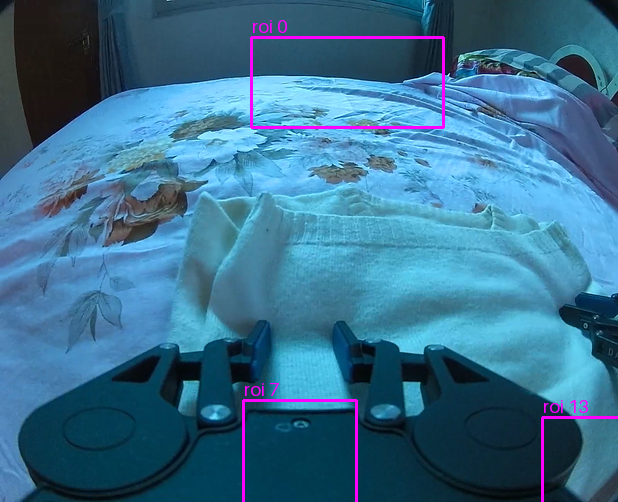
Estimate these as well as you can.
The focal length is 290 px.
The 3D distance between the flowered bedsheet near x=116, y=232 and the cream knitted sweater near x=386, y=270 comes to 24 cm.
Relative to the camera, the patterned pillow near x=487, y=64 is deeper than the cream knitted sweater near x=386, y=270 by 46 cm.
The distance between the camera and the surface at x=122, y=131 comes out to 46 cm.
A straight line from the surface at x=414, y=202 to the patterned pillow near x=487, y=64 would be 89 cm long.
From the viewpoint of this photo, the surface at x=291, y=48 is 131 cm away.
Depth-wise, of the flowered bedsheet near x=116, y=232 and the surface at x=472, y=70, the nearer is the flowered bedsheet near x=116, y=232.
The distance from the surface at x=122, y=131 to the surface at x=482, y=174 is 65 cm.
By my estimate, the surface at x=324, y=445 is 5 cm from the camera.
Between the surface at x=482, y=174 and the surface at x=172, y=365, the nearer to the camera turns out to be the surface at x=172, y=365.
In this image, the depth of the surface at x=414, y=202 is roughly 27 cm.
